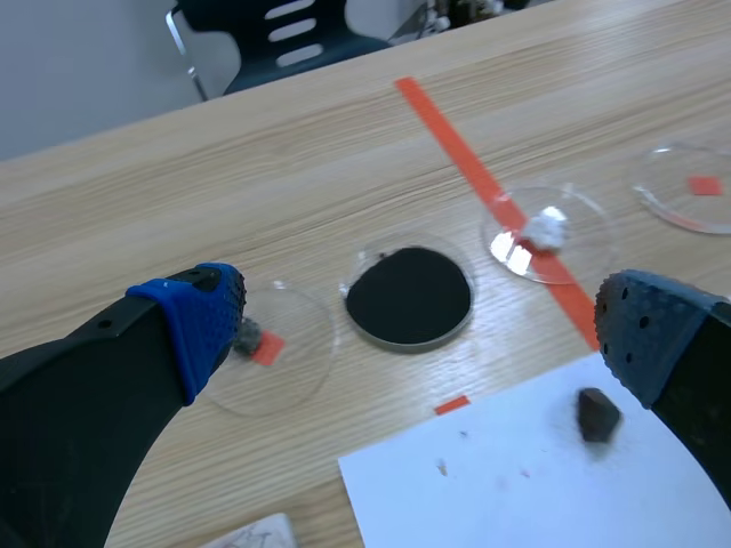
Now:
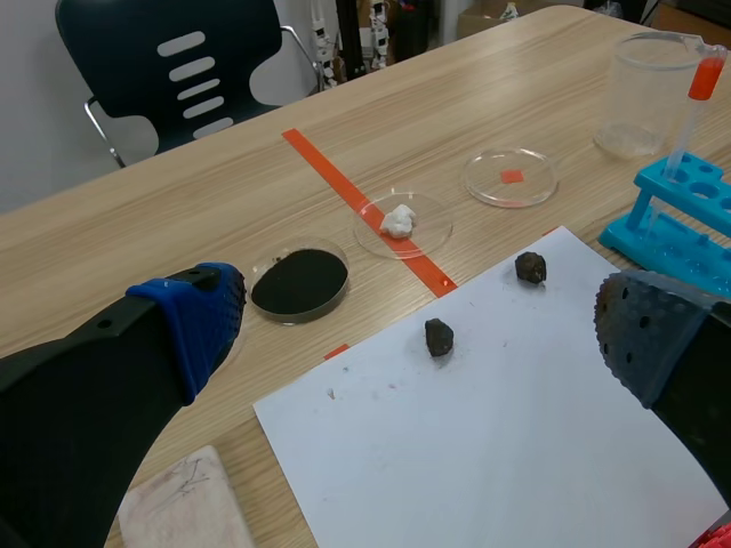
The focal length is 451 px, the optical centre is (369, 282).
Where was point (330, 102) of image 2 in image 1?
[455, 46]
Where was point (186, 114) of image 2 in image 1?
[272, 37]
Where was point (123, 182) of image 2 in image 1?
[203, 119]
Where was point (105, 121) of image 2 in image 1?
[187, 35]
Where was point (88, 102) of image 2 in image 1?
[172, 11]
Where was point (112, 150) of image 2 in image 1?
[191, 70]
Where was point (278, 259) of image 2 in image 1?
[381, 256]
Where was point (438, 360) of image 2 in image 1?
[591, 447]
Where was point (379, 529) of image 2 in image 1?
out of view
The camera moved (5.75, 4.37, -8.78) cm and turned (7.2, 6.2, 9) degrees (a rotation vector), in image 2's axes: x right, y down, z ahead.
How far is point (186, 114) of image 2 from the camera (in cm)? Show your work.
In image 1: (272, 37)
Lens distortion: small
With the camera's turn undone = (272, 37) rotated by (-7.2, -6.2, -9) degrees = (194, 120)
Disparity in x = 194 - 186 = 8 px, too small to triangulate
Depth ≈ 108.7 cm
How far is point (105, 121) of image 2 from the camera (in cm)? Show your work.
In image 1: (187, 35)
Lens distortion: small
With the camera's turn undone = (187, 35) rotated by (-7.2, -6.2, -9) degrees = (107, 127)
Disparity in y = 127 - 121 = 6 px, too small to triangulate
Depth ≈ 94.7 cm
